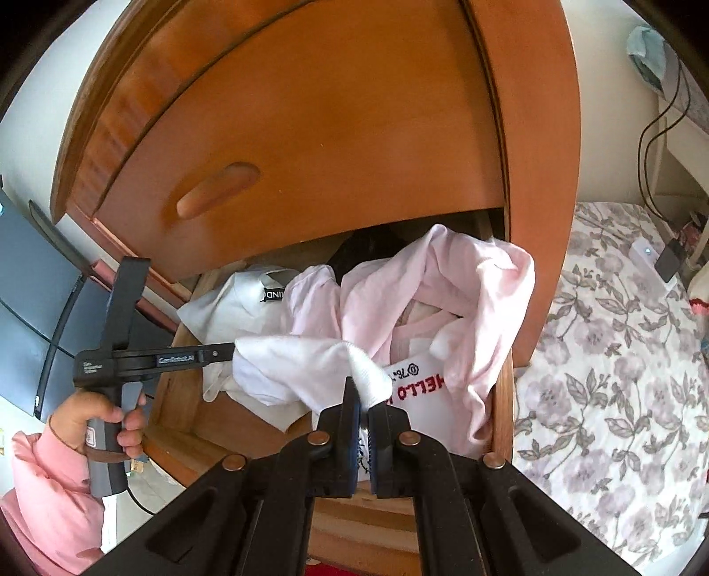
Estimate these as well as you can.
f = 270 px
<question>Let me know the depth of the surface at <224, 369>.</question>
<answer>Around 0.242 m.</answer>
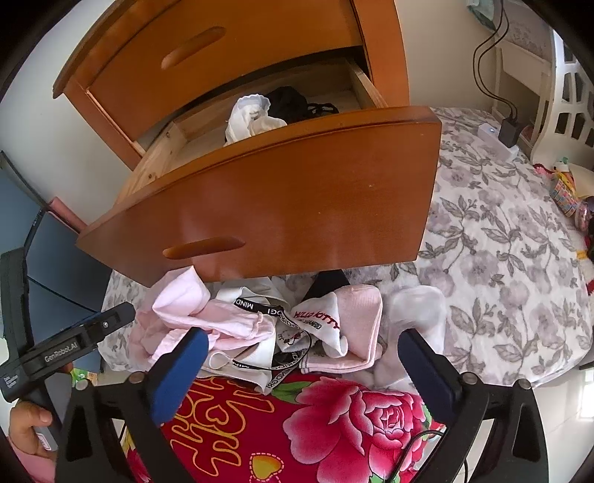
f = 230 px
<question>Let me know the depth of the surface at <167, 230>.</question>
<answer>Around 0.165 m.</answer>
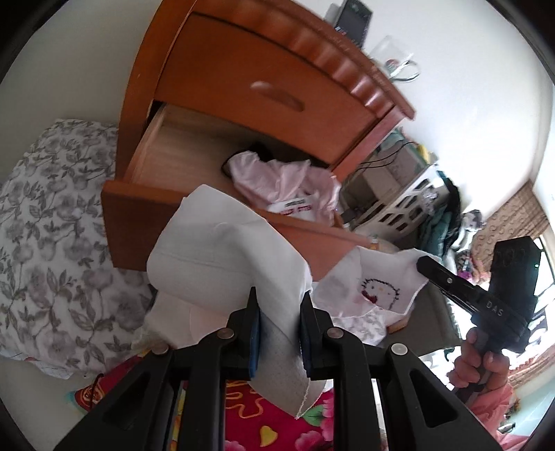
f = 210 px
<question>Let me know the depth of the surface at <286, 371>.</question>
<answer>Around 0.091 m.</answer>
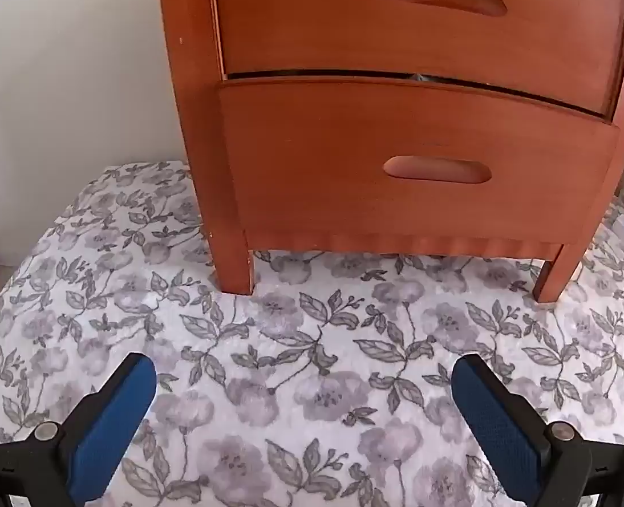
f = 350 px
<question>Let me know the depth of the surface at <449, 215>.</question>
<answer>Around 0.319 m.</answer>
